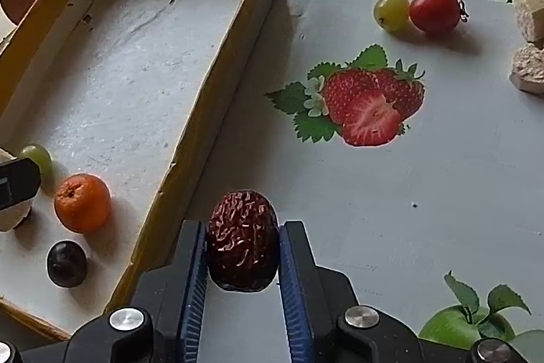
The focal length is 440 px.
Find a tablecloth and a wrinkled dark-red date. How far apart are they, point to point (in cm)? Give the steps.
Tablecloth: pixel (479, 165), depth ≈ 21.2 cm
Wrinkled dark-red date: pixel (244, 239), depth ≈ 11.1 cm
Offset across the image ≈ 12.8 cm
Depth offset = 21.2 - 11.1 = 10.1 cm
Distance = √(offset across the image² + depth offset²) = √(12.8² + 10.1²) = 16.3 cm
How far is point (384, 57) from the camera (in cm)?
27.1
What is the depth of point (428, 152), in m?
0.227
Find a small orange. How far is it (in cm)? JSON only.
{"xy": [82, 201], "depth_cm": 24.2}
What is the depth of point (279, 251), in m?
0.111
